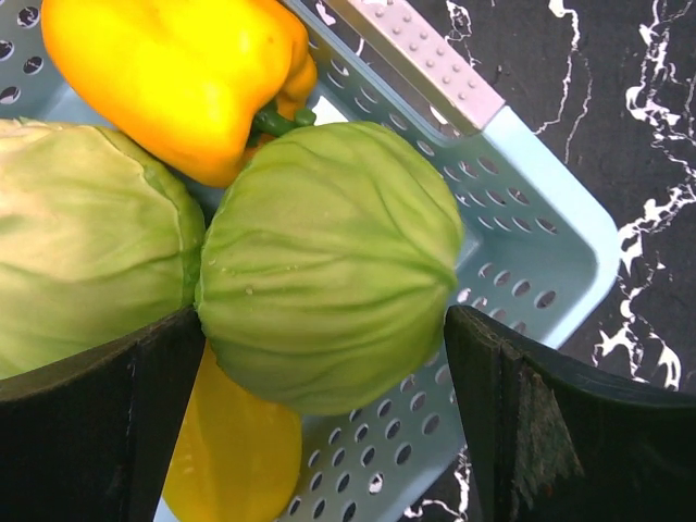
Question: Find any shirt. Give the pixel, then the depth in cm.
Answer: no shirt in view

Question: Where in the image do you see a green ball, and how far from the camera (in cm)?
Answer: (327, 283), 11.3cm

Question: In this photo, does the point at (576, 293) lie less than 9cm from the point the shot was taken from?
Answer: nope

